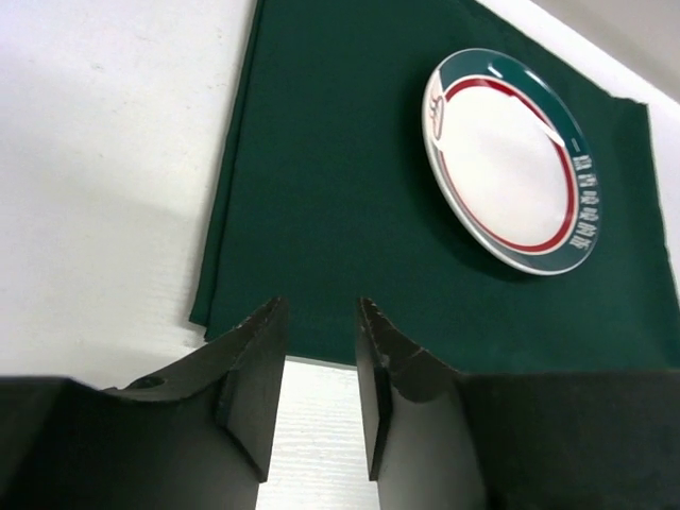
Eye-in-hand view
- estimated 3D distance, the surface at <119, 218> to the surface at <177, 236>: 3.0 centimeters
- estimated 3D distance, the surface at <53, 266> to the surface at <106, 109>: 9.2 centimeters
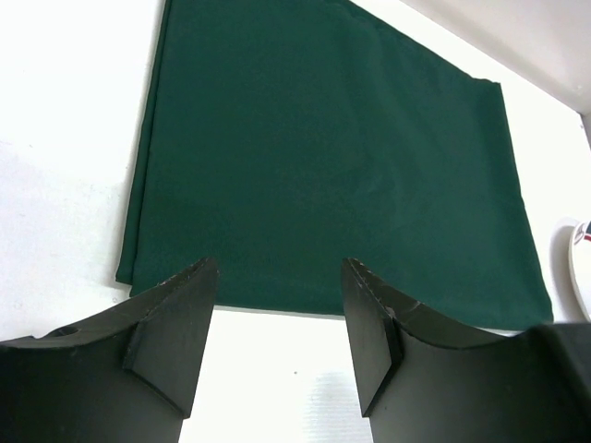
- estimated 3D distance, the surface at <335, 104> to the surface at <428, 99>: 15.0 centimeters
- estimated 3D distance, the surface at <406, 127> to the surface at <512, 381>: 39.2 centimeters
